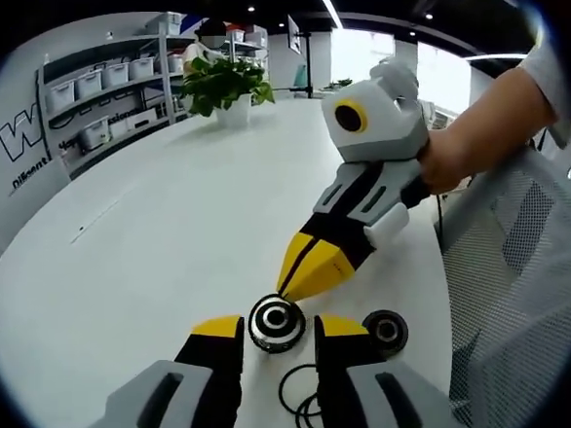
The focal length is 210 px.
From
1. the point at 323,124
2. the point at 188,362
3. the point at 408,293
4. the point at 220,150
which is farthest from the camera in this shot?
the point at 323,124

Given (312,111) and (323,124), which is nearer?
(323,124)

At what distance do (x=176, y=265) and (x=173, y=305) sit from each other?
54 millimetres

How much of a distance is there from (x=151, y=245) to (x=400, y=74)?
32.3 cm

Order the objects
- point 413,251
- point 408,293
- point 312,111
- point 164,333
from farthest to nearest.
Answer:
1. point 312,111
2. point 413,251
3. point 408,293
4. point 164,333

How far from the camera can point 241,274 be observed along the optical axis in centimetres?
19.9

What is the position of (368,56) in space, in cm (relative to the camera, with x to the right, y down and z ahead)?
(198.6, -385.7, 363.0)

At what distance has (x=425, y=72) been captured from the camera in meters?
3.300

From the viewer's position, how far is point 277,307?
0.148 meters

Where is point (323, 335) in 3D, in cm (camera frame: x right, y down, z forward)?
(1.8, 5.7, 8.4)

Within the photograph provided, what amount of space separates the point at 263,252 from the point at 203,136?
1.984 ft

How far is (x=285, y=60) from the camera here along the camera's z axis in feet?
13.005

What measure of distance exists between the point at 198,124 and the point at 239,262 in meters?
0.939

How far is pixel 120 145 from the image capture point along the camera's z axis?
1755 mm

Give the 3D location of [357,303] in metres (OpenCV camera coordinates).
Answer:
(0.065, 0.081, 0.167)

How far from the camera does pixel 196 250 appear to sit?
0.742 ft

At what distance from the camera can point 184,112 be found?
7.193ft

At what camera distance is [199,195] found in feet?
1.075

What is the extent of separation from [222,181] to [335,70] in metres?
5.220

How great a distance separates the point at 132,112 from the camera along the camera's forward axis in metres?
1.872

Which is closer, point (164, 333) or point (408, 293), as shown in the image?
point (164, 333)

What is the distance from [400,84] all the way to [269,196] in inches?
9.40

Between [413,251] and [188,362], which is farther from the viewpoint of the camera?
[413,251]
